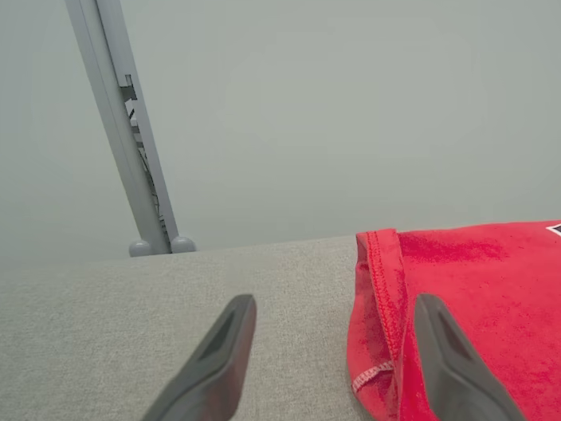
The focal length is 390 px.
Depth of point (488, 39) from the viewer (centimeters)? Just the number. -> 61.0
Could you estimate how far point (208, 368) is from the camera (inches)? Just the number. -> 3.1
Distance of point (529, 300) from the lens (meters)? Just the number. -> 0.170
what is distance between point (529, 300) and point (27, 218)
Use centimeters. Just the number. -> 76.4
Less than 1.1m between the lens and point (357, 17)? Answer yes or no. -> yes
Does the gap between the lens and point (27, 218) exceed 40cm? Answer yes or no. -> yes
